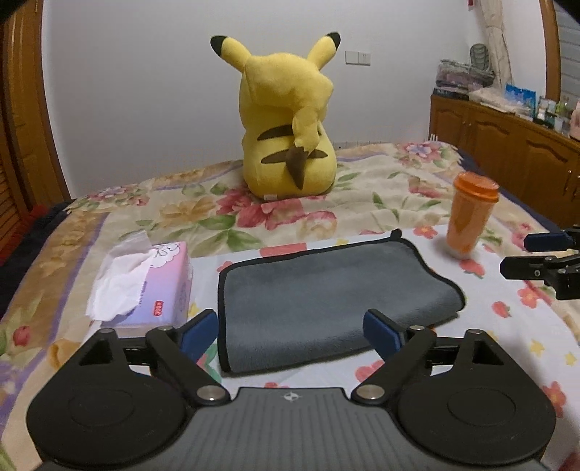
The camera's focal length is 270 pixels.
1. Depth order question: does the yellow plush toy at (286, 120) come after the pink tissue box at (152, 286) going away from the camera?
yes
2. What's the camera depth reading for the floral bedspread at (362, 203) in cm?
59.9 cm
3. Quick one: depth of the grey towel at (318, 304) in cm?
31.3 cm
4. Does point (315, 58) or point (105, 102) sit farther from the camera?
point (105, 102)
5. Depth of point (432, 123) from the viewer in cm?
158.9 cm
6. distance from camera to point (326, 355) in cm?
26.6 cm
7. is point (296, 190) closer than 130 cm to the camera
yes
